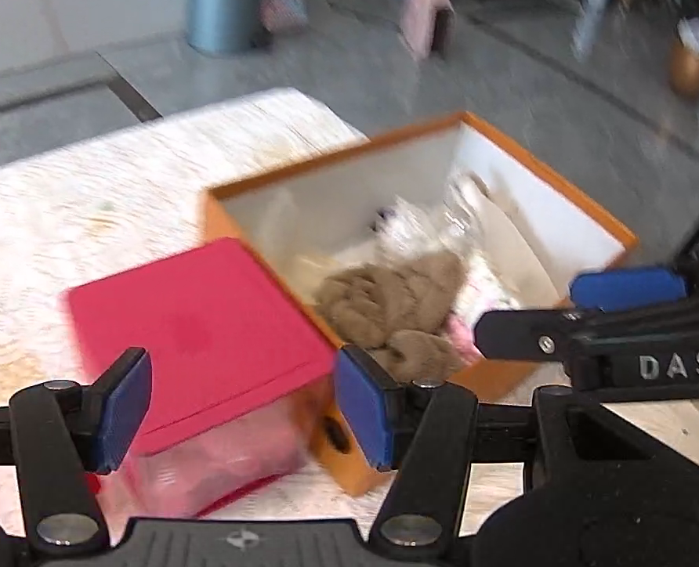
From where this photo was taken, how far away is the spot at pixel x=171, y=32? ~173.8 centimeters.
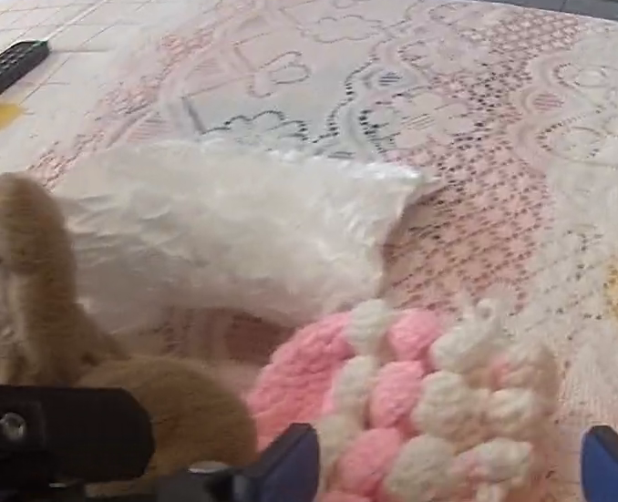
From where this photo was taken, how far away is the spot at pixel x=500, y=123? ~34.2 centimeters.
